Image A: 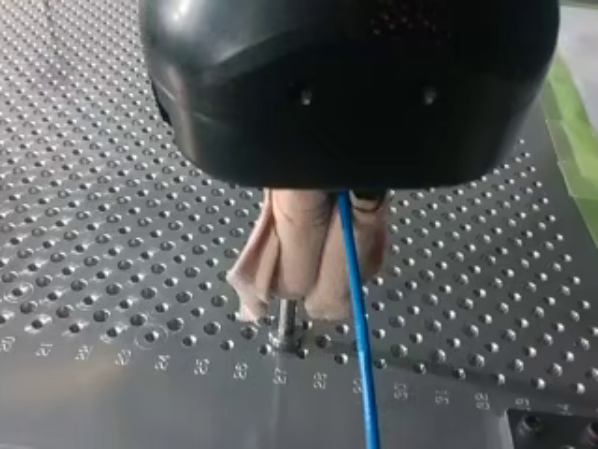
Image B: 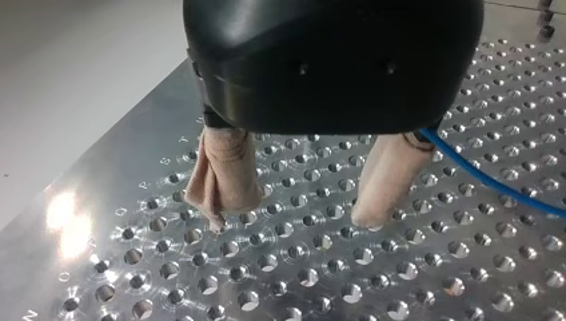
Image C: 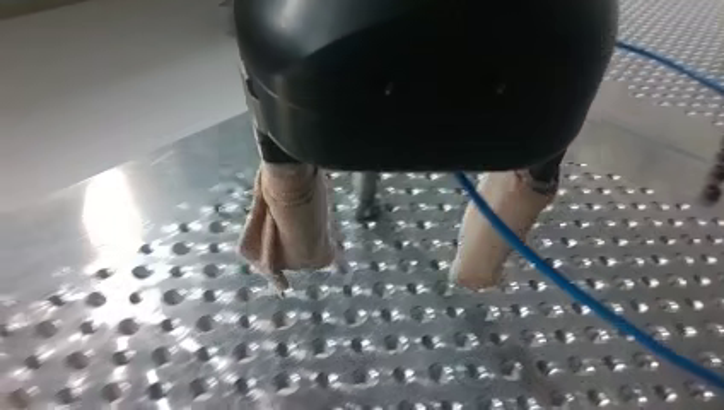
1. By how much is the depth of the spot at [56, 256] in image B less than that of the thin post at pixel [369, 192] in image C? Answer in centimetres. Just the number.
6
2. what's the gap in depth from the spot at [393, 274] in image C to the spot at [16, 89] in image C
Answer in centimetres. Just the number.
9
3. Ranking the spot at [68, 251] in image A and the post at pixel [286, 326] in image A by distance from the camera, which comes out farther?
spot at [68, 251] in image A
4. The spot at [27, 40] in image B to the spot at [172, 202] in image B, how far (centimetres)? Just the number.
24
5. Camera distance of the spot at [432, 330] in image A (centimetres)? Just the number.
32
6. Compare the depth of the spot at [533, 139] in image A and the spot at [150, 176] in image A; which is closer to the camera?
spot at [150, 176] in image A
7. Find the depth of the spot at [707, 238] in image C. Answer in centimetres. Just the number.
27
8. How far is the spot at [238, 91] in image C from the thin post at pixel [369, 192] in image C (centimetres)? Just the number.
15
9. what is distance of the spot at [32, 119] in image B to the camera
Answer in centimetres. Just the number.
27
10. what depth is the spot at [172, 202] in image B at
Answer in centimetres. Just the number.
21
